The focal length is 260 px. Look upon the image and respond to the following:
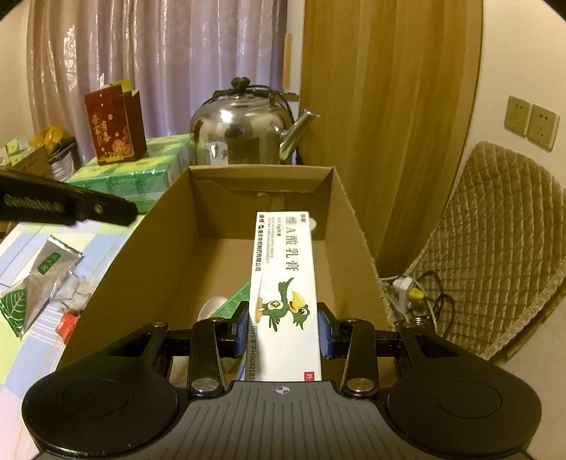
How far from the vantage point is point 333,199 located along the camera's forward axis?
0.36 metres

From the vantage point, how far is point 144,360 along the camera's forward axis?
61mm

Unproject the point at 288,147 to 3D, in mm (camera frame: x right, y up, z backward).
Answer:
(13, 181, -481)

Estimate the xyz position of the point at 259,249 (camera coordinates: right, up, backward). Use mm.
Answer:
(-13, -4, -160)

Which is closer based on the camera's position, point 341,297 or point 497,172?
point 341,297

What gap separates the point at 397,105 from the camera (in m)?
0.56

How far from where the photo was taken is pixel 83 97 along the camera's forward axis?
109.2cm

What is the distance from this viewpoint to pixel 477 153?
0.50 meters

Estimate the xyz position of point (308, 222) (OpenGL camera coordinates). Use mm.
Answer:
(18, 14, -173)

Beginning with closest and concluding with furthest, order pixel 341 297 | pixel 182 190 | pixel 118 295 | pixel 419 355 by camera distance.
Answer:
pixel 419 355 → pixel 118 295 → pixel 341 297 → pixel 182 190

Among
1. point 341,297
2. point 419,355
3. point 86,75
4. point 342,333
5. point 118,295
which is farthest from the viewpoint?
point 86,75

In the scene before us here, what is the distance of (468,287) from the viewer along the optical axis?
527 millimetres

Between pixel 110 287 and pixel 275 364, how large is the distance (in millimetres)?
157

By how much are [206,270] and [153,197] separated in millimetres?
205

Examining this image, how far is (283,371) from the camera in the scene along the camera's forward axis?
0.11 m

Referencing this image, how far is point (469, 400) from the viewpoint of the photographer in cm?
4.0

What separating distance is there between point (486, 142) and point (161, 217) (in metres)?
0.72

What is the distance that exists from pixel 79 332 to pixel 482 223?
2.391ft

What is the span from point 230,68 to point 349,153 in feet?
3.14

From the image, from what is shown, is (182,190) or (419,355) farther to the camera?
(182,190)

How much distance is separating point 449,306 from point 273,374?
664 mm

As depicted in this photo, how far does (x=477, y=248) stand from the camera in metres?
0.51

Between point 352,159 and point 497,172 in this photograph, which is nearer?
point 497,172
